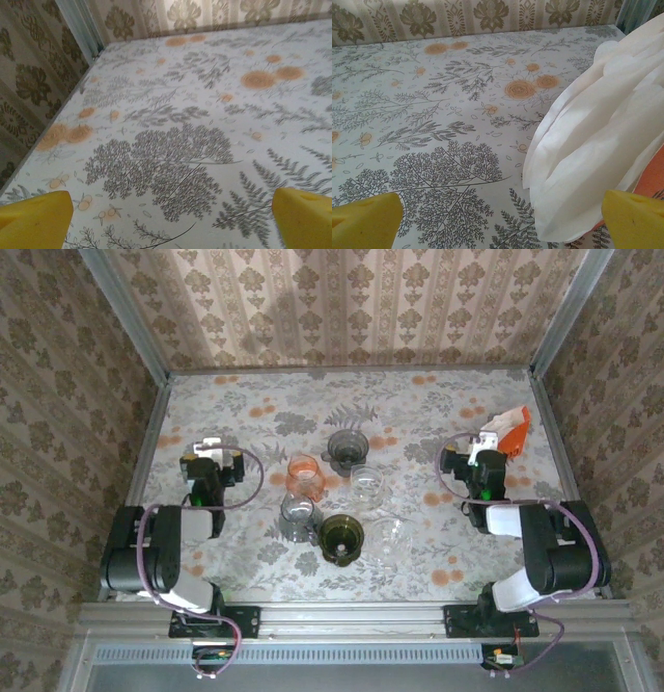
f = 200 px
The gap from the gripper tips to the filters at (601, 140) is around 6.6 cm.
